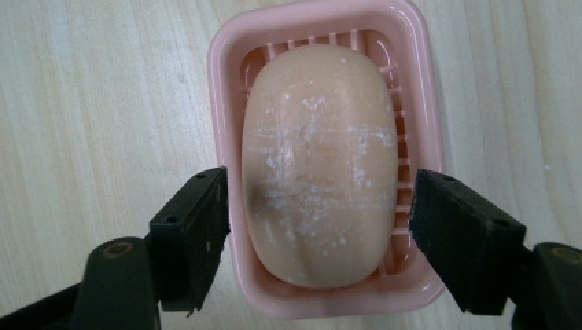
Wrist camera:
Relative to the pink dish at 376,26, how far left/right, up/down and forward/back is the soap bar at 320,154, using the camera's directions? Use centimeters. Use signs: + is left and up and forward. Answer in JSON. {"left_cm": 2.3, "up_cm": -4.9, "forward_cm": -1.1}
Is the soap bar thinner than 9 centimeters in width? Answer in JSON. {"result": true}
